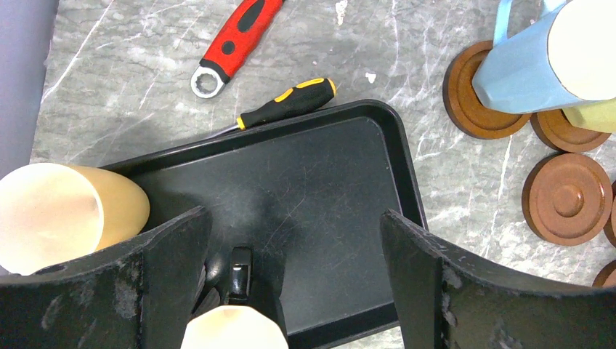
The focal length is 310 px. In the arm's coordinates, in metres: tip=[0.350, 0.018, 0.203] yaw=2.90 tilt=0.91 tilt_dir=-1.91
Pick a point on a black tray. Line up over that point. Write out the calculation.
Black tray: pixel (296, 181)
Going straight down, the gripper lands at: (279, 195)
Offset right in the picture ≈ 0.018 m
Offset up in the picture ≈ 0.016 m
Picture right, in the arm's axes = (cos(yaw), sin(yaw)) = (cos(2.90), sin(2.90)) = (-0.971, 0.239)
Picture up, in the arm's axes = (-sin(yaw), cos(yaw)) = (-0.239, -0.971)
Move = offset right × picture right + offset up × picture up = 0.018 × (-0.971, 0.239) + 0.016 × (-0.239, -0.971) = (-0.021, -0.011) m
Goal = tip + move = (0.350, 0.018) + (-0.021, -0.011) = (0.329, 0.007) m
Distance to move = √((-0.021)² + (-0.011)²) = 0.024 m
Lined up already (within 0.02 m)? 0.024 ≥ 0.02, so no
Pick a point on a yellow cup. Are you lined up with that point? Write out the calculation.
Yellow cup: pixel (75, 207)
Going straight down, the gripper lands at: (279, 195)
Offset right in the picture ≈ -0.183 m
Offset up in the picture ≈ -0.011 m
Picture right, in the arm's axes = (cos(yaw), sin(yaw)) = (cos(2.90), sin(2.90)) = (-0.971, 0.239)
Picture up, in the arm's axes = (-sin(yaw), cos(yaw)) = (-0.239, -0.971)
Move = offset right × picture right + offset up × picture up = -0.183 × (-0.971, 0.239) + (-0.011) × (-0.239, -0.971) = (0.180, -0.033) m
Goal = tip + move = (0.350, 0.018) + (0.180, -0.033) = (0.530, -0.015) m
Distance to move = √(0.180² + (-0.033)²) = 0.183 m
Lined up (within 0.02 m)? 0.183 ≥ 0.02, so no
